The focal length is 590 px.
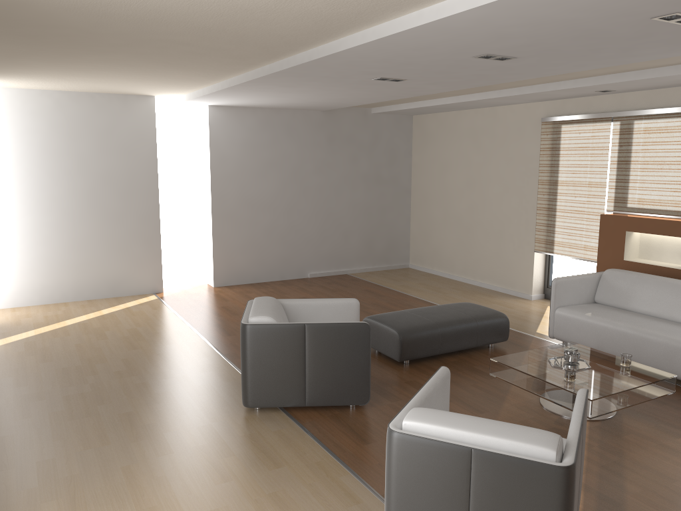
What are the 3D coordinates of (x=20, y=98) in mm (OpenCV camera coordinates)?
(-3729, -1835, 6882)

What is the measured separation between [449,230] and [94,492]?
6766mm

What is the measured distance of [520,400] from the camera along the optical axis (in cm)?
443

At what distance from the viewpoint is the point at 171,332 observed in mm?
6156

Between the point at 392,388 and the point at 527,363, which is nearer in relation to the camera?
the point at 527,363

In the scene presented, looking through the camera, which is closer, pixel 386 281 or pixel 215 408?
pixel 215 408

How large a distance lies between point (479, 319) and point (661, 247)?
2.33 meters

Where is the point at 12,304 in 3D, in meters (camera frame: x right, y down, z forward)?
(-3.97, 0.59, 7.15)

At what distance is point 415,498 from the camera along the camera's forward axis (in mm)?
2455

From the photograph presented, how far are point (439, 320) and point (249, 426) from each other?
7.02ft

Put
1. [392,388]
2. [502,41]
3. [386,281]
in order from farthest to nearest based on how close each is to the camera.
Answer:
[386,281]
[392,388]
[502,41]

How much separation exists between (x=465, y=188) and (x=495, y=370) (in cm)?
463

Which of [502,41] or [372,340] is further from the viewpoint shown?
[372,340]

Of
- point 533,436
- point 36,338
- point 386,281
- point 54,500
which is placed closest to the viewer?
point 533,436

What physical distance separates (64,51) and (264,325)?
263 cm

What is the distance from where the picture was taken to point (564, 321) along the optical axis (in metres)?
5.63

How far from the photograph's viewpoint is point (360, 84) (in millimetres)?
5776

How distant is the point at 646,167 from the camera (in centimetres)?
615

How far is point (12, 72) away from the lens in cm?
564

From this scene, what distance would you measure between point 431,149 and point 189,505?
23.6 feet

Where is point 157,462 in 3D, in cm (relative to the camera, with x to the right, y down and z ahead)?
(-108, 123, 350)

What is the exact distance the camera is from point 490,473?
2.30 metres

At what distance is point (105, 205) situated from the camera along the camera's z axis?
7503 mm
